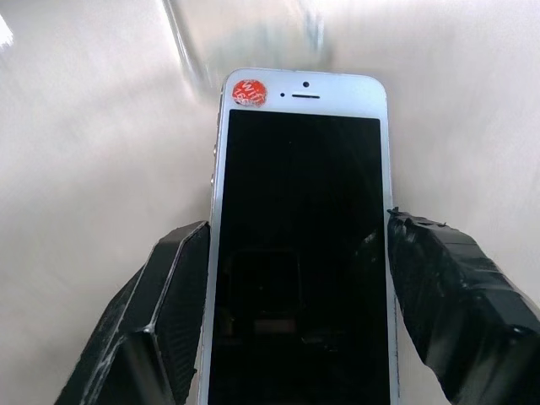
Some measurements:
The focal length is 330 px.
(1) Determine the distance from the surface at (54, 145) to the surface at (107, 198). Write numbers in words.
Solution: three centimetres
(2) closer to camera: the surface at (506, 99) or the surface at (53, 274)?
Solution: the surface at (53, 274)
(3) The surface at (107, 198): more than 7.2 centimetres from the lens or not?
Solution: yes
